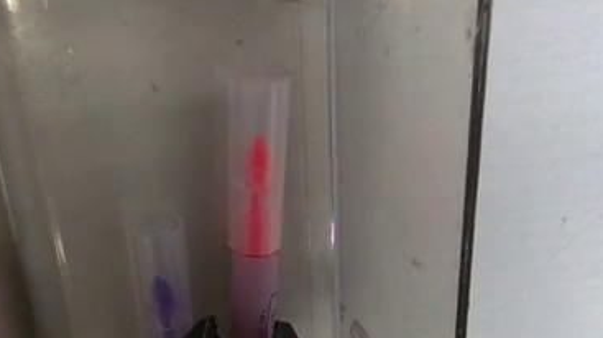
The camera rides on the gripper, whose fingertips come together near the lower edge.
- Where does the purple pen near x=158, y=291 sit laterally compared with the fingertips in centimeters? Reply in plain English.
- From here, 2.0 cm to the left.
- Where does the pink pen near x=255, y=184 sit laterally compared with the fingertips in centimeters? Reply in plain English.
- From here, 0.3 cm to the right.
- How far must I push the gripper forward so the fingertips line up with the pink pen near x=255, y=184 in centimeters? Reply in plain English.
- 1.9 cm in the pointing direction.
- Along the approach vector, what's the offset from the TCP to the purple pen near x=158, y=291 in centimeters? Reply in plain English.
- 0.9 cm in the pointing direction.
